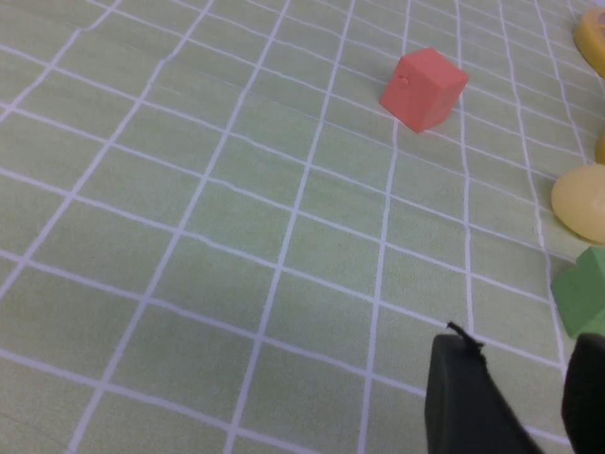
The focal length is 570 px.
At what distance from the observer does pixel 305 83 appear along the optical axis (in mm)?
373

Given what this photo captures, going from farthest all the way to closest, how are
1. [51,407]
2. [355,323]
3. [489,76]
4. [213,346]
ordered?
[489,76], [355,323], [213,346], [51,407]

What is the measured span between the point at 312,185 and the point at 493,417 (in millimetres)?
225

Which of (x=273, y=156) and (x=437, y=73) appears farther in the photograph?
(x=437, y=73)

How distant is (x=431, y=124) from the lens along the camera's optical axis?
0.380 m

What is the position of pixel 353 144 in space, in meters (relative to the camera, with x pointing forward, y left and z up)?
(0.342, -0.030, 0.049)

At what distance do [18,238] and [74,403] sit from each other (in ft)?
0.243

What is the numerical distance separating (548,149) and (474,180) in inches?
3.85

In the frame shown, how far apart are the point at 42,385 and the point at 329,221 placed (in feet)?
0.497

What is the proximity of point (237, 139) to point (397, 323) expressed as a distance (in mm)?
131

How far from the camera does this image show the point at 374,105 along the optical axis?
0.382 m

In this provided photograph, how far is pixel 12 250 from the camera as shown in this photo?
0.218 metres

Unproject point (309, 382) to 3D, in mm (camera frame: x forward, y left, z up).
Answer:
(221, -3, -61)

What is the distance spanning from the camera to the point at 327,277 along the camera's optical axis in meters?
0.262

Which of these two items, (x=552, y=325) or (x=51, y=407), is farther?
(x=552, y=325)

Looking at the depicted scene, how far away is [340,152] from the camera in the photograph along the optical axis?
0.332 meters

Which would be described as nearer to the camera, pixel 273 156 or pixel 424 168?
pixel 273 156

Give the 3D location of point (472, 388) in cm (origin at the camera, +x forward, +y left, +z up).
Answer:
(9.3, -2.8, -2.6)

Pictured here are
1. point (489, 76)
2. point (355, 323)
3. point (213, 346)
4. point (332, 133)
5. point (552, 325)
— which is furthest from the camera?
point (489, 76)

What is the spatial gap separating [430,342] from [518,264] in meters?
0.091

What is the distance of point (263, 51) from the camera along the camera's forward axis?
0.384 m

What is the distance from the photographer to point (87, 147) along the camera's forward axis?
0.880 feet

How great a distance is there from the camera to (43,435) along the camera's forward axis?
177mm
